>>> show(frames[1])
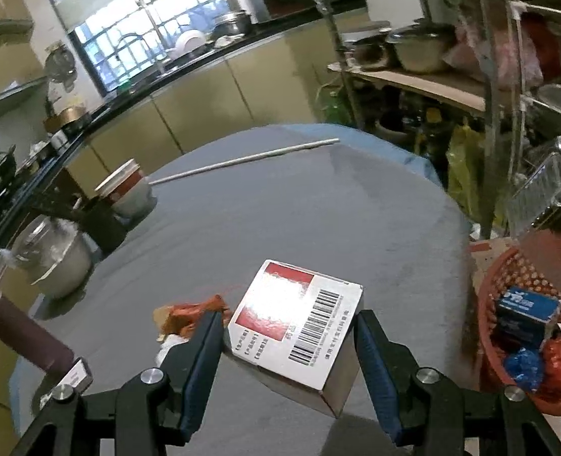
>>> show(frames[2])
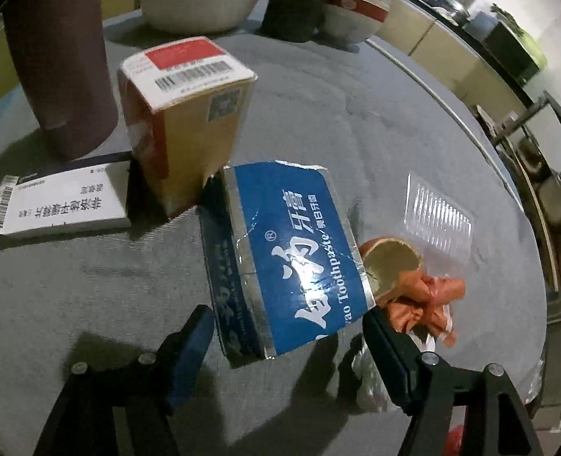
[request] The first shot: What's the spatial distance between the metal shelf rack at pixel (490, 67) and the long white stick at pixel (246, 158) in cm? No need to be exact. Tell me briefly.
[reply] It comes to 53 cm.
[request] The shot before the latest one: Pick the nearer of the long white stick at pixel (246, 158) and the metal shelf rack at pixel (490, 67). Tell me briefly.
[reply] The metal shelf rack sits closer.
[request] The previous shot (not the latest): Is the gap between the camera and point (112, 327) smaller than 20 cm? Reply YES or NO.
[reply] NO
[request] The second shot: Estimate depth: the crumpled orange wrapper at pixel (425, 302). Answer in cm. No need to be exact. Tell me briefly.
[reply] It's roughly 14 cm from the lens.
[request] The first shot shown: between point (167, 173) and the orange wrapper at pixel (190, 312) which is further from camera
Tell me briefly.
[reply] Point (167, 173) is farther.
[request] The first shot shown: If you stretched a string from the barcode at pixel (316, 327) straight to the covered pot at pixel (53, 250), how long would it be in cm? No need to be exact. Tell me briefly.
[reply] It's about 59 cm.
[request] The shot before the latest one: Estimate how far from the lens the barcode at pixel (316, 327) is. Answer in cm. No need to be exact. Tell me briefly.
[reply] It's 11 cm away.
